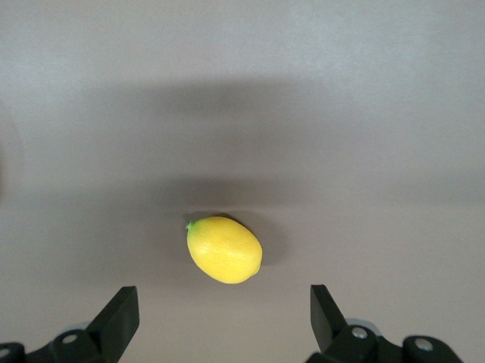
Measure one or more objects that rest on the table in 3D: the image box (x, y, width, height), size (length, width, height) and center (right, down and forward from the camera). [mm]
1. yellow lemon: [187, 216, 75, 68]; [81, 51, 51]; [-18, 64, 308] mm

